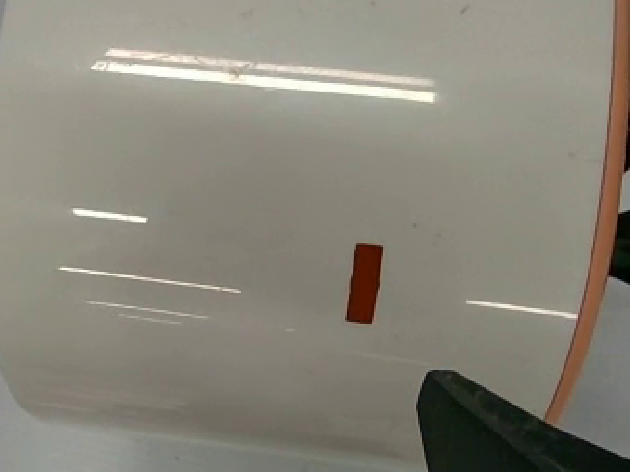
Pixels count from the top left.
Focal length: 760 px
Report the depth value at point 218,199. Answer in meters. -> ~0.197 meters
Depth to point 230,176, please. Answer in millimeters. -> ~197 millimeters
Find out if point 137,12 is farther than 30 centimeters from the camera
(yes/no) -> no
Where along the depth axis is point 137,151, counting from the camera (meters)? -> ~0.196 meters
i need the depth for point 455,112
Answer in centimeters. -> ~20.0 centimeters
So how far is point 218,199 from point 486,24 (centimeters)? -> ~8.2 centimeters
